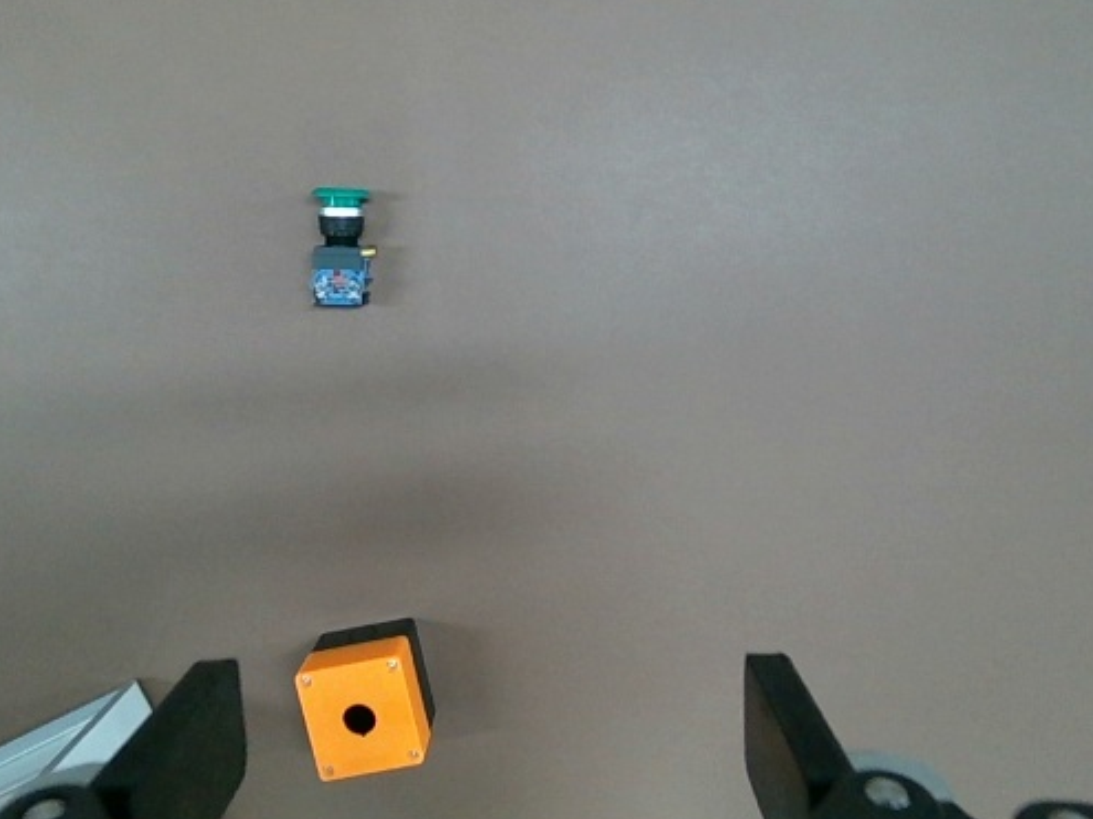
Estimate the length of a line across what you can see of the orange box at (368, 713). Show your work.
Real span ≈ 9.7 cm
Edge pixels: (350, 630), (381, 770)
Span in pixels = √((381 - 350)² + (770 - 630)²) = 143 px
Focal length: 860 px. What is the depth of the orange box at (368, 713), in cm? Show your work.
Depth = focal length · real span / span in pixels = 860 · 9.7 / 143 = 58.3 cm
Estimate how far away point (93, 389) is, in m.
0.606
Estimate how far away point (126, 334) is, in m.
0.601
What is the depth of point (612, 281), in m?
0.592
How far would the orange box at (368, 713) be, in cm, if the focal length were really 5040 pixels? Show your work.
Depth = focal length · real span / span in pixels = 5040 · 9.7 / 143 = 341.9 cm
